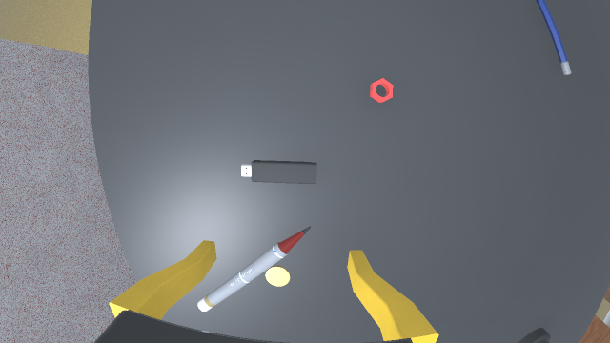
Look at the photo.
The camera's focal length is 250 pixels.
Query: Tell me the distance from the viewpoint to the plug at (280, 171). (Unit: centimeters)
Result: It's 14.8 centimeters away.
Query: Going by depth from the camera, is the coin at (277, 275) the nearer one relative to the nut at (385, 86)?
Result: No.
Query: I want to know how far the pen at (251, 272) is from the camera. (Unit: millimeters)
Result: About 160 millimeters.
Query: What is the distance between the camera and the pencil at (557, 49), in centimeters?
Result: 12.2 centimeters.
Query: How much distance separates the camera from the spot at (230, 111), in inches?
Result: That's 5.9 inches.
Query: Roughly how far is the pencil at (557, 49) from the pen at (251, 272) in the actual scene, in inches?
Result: My estimate is 12.9 inches.
